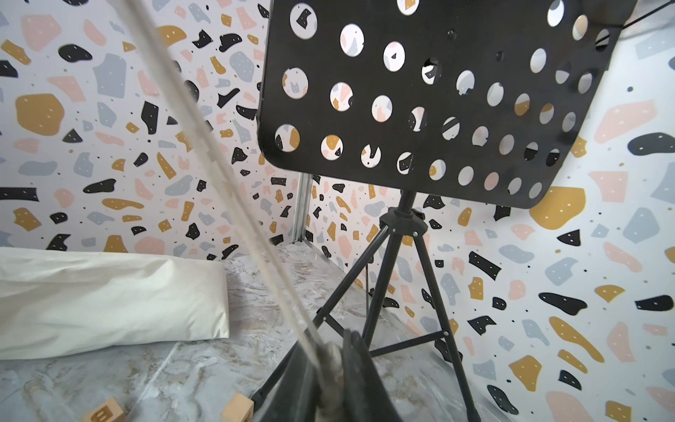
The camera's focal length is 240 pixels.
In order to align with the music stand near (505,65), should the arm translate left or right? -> Pretty sure it's right.
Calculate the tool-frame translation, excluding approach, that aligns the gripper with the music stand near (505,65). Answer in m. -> Shift 0.18 m to the right and 0.10 m up.
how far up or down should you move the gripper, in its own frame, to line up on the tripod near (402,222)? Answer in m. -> The TCP, moving up or down in the gripper's own frame to center on the tripod near (402,222), needs to go 0.07 m down.
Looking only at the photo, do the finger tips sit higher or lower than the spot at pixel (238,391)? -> The finger tips are higher in the photo.
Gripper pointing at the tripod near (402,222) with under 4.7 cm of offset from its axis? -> No.
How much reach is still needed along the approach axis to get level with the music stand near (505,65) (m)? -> Looks like 0.22 m.
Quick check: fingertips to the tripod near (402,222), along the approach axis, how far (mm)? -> 214 mm.
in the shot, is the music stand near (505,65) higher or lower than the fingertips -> The music stand near (505,65) is higher in the shot.
